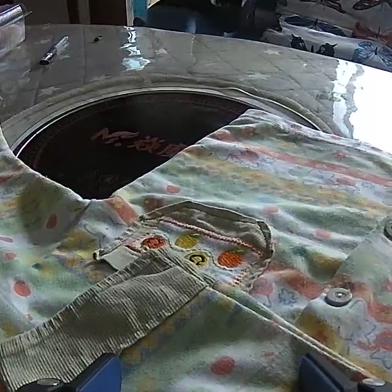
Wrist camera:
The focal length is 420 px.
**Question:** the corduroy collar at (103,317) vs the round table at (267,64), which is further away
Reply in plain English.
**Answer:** Looks like the round table.

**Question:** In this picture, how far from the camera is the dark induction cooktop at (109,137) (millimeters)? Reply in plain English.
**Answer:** Approximately 350 millimeters.

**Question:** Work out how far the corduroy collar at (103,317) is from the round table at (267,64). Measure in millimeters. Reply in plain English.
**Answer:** Looks like 415 millimeters.

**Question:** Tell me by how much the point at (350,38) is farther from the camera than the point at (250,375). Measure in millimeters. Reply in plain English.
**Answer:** 1467 millimeters farther.

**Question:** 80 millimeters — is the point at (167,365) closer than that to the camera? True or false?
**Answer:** false

